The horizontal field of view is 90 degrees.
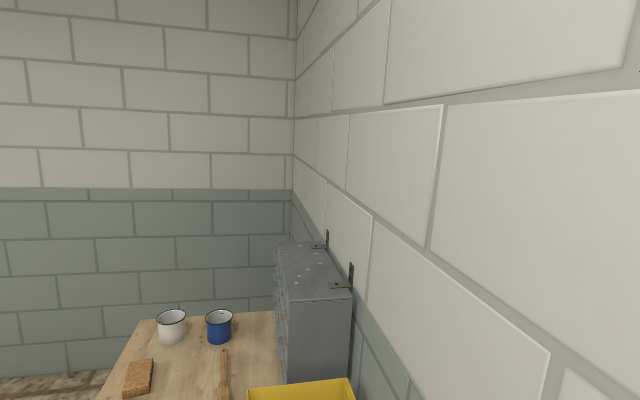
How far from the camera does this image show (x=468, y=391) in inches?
15.66

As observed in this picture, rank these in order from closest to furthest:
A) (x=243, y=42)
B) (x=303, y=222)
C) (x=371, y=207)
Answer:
(x=371, y=207)
(x=303, y=222)
(x=243, y=42)

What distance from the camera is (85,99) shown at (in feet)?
5.737

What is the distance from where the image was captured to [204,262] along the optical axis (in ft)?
6.835

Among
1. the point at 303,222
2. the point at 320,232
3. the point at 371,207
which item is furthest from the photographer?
the point at 303,222

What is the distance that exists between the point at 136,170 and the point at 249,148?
660 millimetres

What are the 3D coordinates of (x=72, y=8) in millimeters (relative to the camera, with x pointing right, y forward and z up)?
(-1264, 1648, 978)

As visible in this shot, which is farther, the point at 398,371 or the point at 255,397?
the point at 255,397

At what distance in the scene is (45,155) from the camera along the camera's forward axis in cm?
176.9

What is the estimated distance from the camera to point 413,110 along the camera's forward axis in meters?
0.530

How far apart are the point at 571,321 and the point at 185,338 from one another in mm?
1099

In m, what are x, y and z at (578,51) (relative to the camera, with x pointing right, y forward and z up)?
(0.211, 0.263, 0.121)

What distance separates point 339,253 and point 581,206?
74.7 centimetres

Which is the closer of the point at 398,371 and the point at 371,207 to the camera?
the point at 398,371

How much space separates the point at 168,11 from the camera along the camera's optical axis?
1.735m

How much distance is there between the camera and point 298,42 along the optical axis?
1831 millimetres

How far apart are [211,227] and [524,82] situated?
1963 millimetres

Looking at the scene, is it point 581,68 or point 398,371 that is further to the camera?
point 398,371

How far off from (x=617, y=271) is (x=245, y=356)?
99.1cm

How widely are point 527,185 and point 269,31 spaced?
6.171 feet

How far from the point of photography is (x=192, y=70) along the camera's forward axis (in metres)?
1.821

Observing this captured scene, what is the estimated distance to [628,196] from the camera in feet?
0.751

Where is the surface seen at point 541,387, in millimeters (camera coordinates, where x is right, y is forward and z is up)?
(204, 298, -173)
